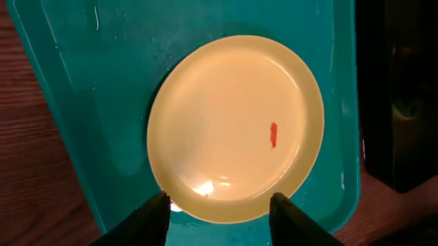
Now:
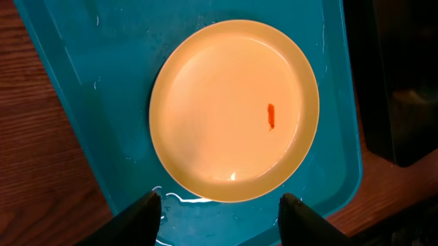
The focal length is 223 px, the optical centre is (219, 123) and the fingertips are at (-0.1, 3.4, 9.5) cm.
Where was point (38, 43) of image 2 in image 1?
[30, 47]
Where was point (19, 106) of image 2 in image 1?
[4, 113]
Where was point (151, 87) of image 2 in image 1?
[152, 100]
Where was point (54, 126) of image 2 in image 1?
[42, 136]
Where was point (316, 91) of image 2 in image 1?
[322, 112]
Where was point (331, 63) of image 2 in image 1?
[337, 83]
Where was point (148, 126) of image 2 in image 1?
[145, 139]
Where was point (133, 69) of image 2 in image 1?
[132, 79]
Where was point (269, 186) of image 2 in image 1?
[265, 208]
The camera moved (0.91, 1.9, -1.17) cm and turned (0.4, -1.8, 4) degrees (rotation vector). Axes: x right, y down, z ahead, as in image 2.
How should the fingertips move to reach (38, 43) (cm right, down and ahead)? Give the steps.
In image 1: (30, 47)
Lens distortion: small
Corrected for the turn = (30, 47) rotated by (-0.4, 1.8, -4) degrees = (38, 63)
Disparity in y = 63 - 43 = 20 px
Pixels from centre = 63 - 123 = -60 px
Depth = (focal length * move down - pixels from centre * move ahead) / disparity = (223 * 1.9 - (-60) * (-1.17)) / 20 = (423.7 - 70.2) / 20 = 353.5 / 20 = 17.7 cm
Right of the camera ≈ -14.6 cm
Down from the camera ≈ -6.5 cm
Offset = (right, down, depth) - fingertips = (-14.6, -6.5, 17.7) - (-0.1, 3.4, 9.5) = (-14.5, -9.9, 8.2) cm
Would closing now pinch that exact spot? no
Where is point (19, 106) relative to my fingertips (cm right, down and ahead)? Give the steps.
In image 1: (4, 113)
Lens distortion: small
Corrected for the turn = (4, 113) rotated by (-0.4, 1.8, -4) degrees = (17, 129)
Disparity in y = 129 - 106 = 23 px
Pixels from centre = 129 - 123 = 6 px
Depth = (focal length * move down - pixels from centre * move ahead) / disparity = (223 * 1.9 - 6 * (-1.17)) / 23 = (423.7 - (-7.02)) / 23 = 430.72 / 23 = 18.7 cm
Right of the camera ≈ -17.0 cm
Down from the camera ≈ -1.4 cm
Offset = (right, down, depth) - fingertips = (-17.0, -1.4, 18.7) - (-0.1, 3.4, 9.5) = (-16.9, -4.8, 9.2) cm
Would closing now pinch that exact spot? no
